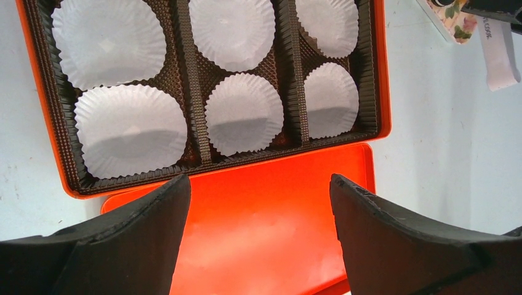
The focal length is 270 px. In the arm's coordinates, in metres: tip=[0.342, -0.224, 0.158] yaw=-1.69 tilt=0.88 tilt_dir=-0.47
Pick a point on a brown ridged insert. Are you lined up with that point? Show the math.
Brown ridged insert: pixel (191, 93)
Where the gripper would land if it went straight down: (218, 161)
Error right in the picture: about -0.022 m
Error up in the picture: about 0.061 m
Picture right, in the arm's axes = (cos(yaw), sin(yaw)) = (cos(-1.69), sin(-1.69)) = (-0.119, -0.993)
Picture up, in the arm's axes = (-sin(yaw), cos(yaw)) = (0.993, -0.119)
Move = error right * picture right + error up * picture up = -0.022 * (-0.119, -0.993) + 0.061 * (0.993, -0.119) = (0.063, 0.015) m
New position = tip + move = (0.342, -0.224) + (0.063, 0.015) = (0.405, -0.209) m
Distance to move = sqrt(0.063^2 + 0.015^2) = 0.065 m
Lined up (within 0.02 m)? 0.065 >= 0.02, so no
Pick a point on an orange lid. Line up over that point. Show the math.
Orange lid: pixel (265, 240)
Where the gripper would land if it went straight down: (218, 161)
Error right in the picture: about 0.066 m
Error up in the picture: about -0.105 m
Picture right, in the arm's axes = (cos(yaw), sin(yaw)) = (cos(-1.69), sin(-1.69)) = (-0.119, -0.993)
Picture up, in the arm's axes = (-sin(yaw), cos(yaw)) = (0.993, -0.119)
Move = error right * picture right + error up * picture up = 0.066 * (-0.119, -0.993) + (-0.105) * (0.993, -0.119) = (-0.112, -0.053) m
New position = tip + move = (0.342, -0.224) + (-0.112, -0.053) = (0.230, -0.277) m
Distance to move = sqrt((-0.112)^2 + (-0.053)^2) = 0.124 m
Lined up to begin with (within 0.02 m)? 0.124 >= 0.02, so no
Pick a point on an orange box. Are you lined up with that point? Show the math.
Orange box: pixel (383, 93)
Where the gripper would land if it went straight down: (218, 161)
Error right in the picture: about 0.190 m
Error up in the picture: about 0.069 m
Picture right, in the arm's axes = (cos(yaw), sin(yaw)) = (cos(-1.69), sin(-1.69)) = (-0.119, -0.993)
Picture up, in the arm's axes = (-sin(yaw), cos(yaw)) = (0.993, -0.119)
Move = error right * picture right + error up * picture up = 0.190 * (-0.119, -0.993) + 0.069 * (0.993, -0.119) = (0.046, -0.197) m
New position = tip + move = (0.342, -0.224) + (0.046, -0.197) = (0.388, -0.421) m
Distance to move = sqrt(0.046^2 + (-0.197)^2) = 0.202 m
Lined up (within 0.02 m)? 0.202 >= 0.02, so no
